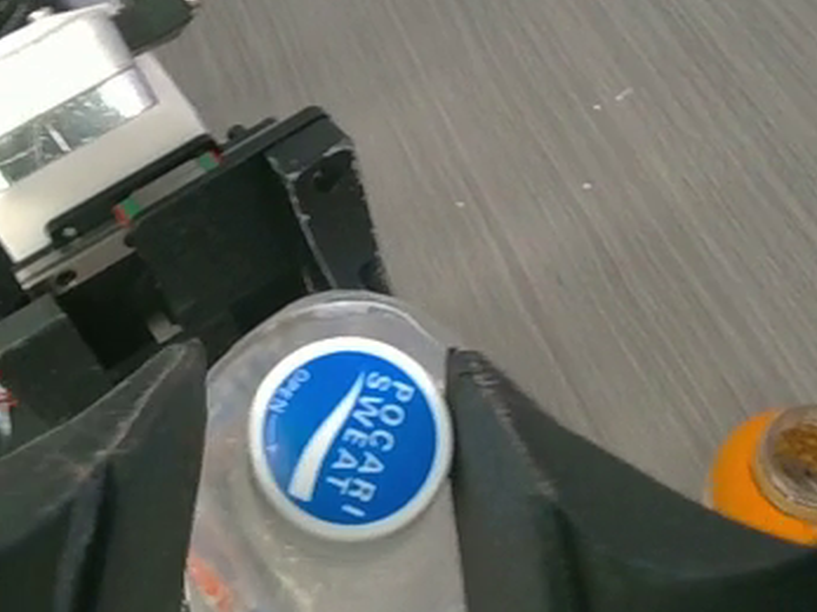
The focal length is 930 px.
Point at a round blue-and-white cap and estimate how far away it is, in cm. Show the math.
Position in the image: (349, 427)
Edges: (350, 337), (350, 540)
Span in the image = 540 - 337 = 203 px
Physical span ≈ 2.9 cm
Distance from the camera = focal length × physical span / span in the image = 930 × 2.9 / 203 = 13.3 cm
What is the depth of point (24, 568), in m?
0.067
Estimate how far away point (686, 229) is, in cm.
49.9
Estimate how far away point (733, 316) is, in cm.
47.0
